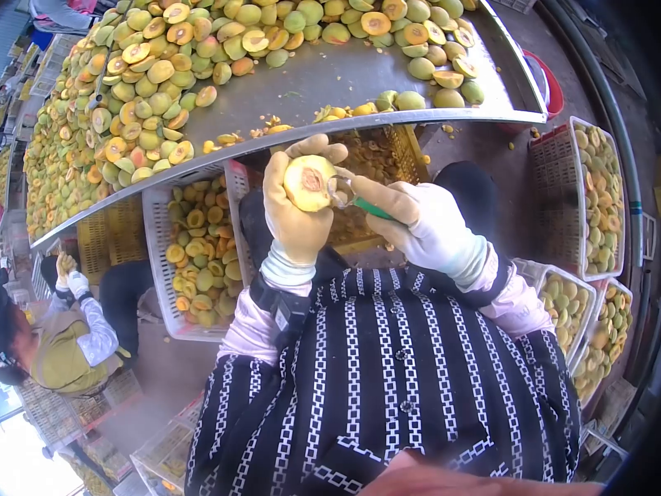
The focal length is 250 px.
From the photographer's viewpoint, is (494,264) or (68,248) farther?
(68,248)

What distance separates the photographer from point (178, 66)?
396mm

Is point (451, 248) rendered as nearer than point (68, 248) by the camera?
Yes

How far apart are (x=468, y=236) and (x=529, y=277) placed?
585 millimetres

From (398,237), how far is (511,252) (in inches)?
30.89

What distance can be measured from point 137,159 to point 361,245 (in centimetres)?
59.5

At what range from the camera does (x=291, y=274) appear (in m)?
0.29

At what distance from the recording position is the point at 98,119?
36.2 centimetres

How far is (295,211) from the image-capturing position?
25.6 centimetres

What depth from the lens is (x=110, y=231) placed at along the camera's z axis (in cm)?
75.6

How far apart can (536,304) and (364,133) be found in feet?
2.51

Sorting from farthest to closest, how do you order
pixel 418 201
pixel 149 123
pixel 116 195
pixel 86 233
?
pixel 86 233 > pixel 116 195 > pixel 149 123 > pixel 418 201

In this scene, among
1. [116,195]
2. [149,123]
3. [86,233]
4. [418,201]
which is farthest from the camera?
[86,233]

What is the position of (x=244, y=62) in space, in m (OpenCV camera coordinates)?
(-0.185, -0.436, 0.451)

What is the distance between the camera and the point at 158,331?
1.05 m

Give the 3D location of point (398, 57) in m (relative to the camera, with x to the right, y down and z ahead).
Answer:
(0.161, -0.411, 0.421)

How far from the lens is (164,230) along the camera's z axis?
30.10 inches

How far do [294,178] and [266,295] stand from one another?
0.454 feet

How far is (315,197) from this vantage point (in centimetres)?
26.2

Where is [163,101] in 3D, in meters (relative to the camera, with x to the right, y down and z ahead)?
(-0.375, -0.345, 0.418)

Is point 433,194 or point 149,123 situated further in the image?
point 149,123

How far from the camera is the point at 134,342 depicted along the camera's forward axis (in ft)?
2.46

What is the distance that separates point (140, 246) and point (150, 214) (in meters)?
0.47
